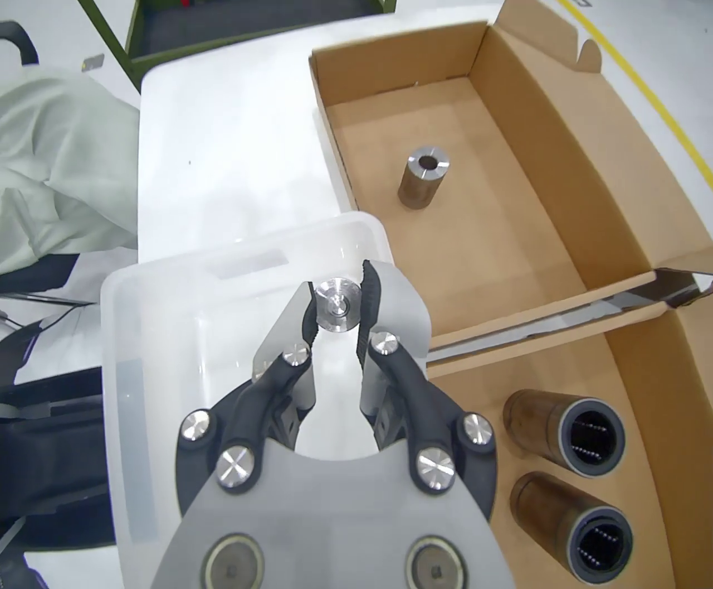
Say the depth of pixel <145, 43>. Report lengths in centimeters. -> 64.0 cm.
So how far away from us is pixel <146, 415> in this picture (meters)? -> 0.185 m.
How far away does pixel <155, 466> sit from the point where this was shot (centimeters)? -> 18.2 cm.
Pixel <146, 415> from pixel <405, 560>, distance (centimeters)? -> 21.7 cm.
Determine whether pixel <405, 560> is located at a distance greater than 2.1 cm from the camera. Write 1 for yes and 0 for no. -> 1
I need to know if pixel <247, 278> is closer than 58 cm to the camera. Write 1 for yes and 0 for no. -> 1
